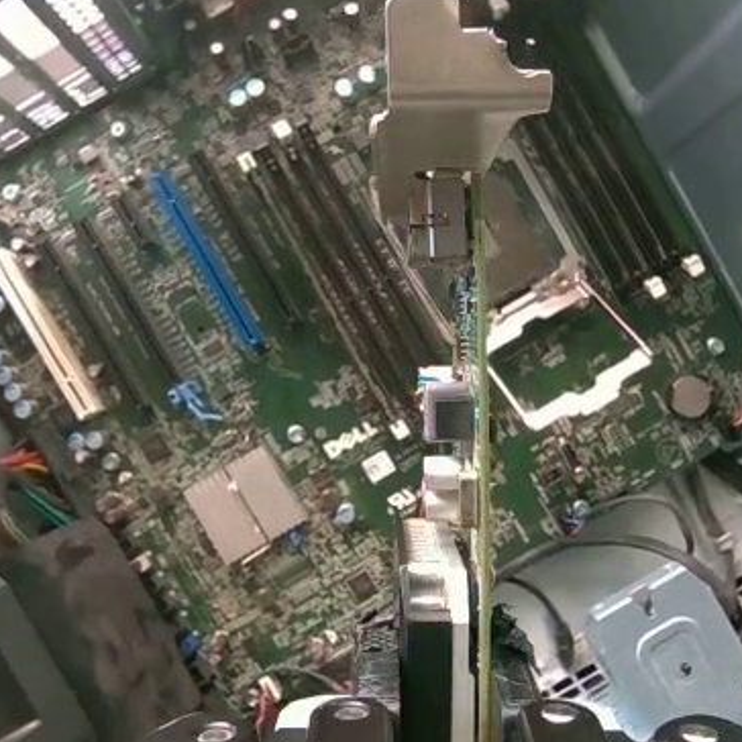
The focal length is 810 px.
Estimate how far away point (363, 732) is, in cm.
10.1
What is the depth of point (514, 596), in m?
0.40
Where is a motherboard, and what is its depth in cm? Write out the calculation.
Location: (196, 308)
Edge pixels: (63, 465), (630, 123)
Size in pixels = √((630 - 63)² + (465 - 123)²) = 662 px
Physical size ≈ 31.1 cm
Distance from the camera = focal length × physical size / size in pixels = 810 × 31.1 / 662 = 38.1 cm
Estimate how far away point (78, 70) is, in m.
0.34
